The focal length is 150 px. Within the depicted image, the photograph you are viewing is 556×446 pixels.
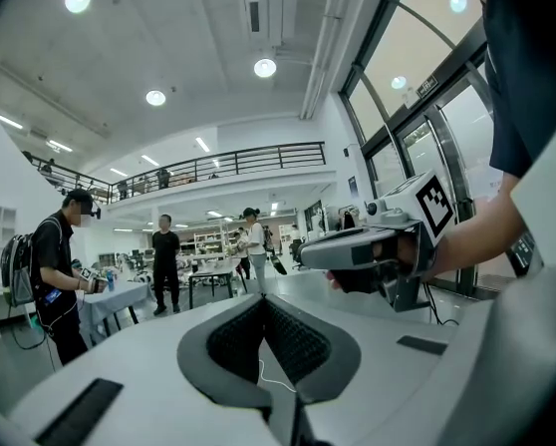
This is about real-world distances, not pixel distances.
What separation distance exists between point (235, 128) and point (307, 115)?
8.598 ft

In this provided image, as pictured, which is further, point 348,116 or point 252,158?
point 252,158

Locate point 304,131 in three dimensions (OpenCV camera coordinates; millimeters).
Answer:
(982, -3240, 4872)

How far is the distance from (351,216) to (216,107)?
562.8cm

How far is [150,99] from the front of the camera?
260.4 cm

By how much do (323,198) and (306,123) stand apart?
284.3 centimetres

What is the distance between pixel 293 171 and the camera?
13.634 ft

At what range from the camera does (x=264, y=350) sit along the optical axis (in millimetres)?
1334

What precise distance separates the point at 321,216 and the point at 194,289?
4058 millimetres

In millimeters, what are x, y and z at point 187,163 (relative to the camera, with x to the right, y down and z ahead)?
(-3069, -2078, 4455)

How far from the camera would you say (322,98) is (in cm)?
395.8

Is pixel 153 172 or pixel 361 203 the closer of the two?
pixel 361 203

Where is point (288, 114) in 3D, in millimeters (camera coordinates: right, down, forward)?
(435, -3831, 4674)

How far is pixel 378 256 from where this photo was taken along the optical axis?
5.31 inches

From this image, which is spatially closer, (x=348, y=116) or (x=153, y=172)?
(x=348, y=116)

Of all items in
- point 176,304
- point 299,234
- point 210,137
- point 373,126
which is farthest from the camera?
point 299,234

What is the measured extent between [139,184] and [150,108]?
2.823m

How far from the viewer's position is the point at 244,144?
4714 mm

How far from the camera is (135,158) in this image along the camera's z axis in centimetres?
512.1

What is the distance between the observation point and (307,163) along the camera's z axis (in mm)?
4773

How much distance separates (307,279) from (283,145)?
4.118 m

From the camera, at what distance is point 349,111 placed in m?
3.556

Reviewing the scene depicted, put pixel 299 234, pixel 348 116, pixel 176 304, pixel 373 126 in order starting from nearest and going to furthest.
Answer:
pixel 176 304 < pixel 373 126 < pixel 348 116 < pixel 299 234
